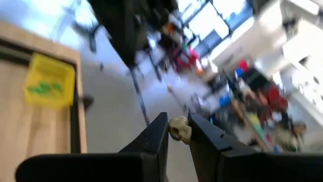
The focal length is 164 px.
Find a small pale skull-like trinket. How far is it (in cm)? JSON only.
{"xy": [179, 131], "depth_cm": 8.9}
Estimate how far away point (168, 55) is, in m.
3.51
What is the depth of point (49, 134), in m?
0.43
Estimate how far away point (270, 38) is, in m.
4.25
